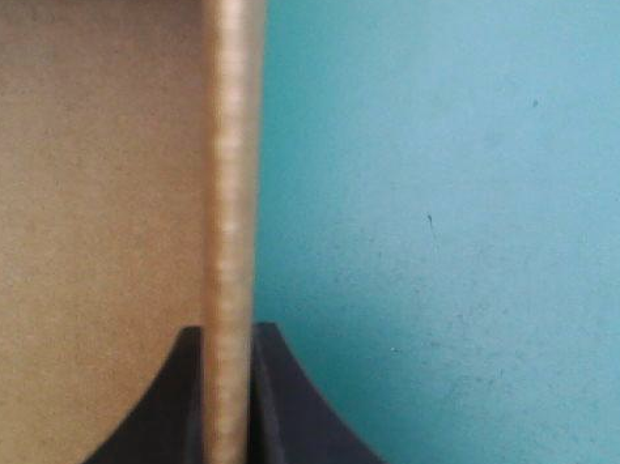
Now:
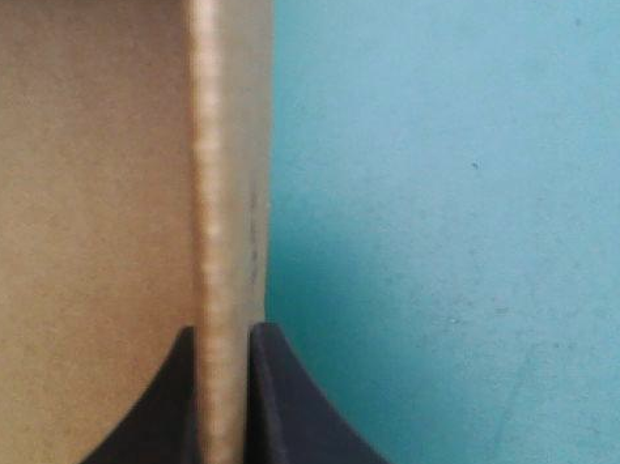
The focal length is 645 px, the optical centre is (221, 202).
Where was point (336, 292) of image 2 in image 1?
[299, 314]
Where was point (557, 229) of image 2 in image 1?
[495, 279]
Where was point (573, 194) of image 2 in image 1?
[512, 250]
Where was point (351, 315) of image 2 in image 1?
[309, 336]
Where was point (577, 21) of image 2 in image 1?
[534, 102]
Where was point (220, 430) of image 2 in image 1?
moved
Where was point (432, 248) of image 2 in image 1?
[385, 285]
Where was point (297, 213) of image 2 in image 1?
[275, 243]
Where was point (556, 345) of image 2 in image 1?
[481, 381]
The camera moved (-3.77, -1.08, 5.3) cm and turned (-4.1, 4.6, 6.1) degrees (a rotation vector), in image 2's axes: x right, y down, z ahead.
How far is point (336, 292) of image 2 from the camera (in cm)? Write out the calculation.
Same point in image 1: (299, 314)
Lens distortion: small
With the camera's turn undone = (299, 314) rotated by (4.1, -4.6, -6.1) degrees = (255, 260)
Shift in x = 255 - 336 = -81 px
Pixels from centre = 255 - 221 = 34 px
Depth = (focal length * move right - pixels from centre * move ahead) / shift = (645 * (-3.77) - 34 * 5.3) / (-81) = (-2431.65 - 180.2) / (-81) = -2611.85 / (-81) = 32.2 cm
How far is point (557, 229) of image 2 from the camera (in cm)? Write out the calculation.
Same point in image 1: (495, 279)
Lens distortion: small
With the camera's turn undone = (495, 279) rotated by (4.1, -4.6, -6.1) degrees = (439, 205)
Shift in x = 439 - 557 = -118 px
Pixels from centre = 439 - 221 = 218 px
Depth = (focal length * move right - pixels from centre * move ahead) / shift = (645 * (-3.77) - 218 * 5.3) / (-118) = (-2431.65 - 1155.4) / (-118) = -3587.05 / (-118) = 30.4 cm
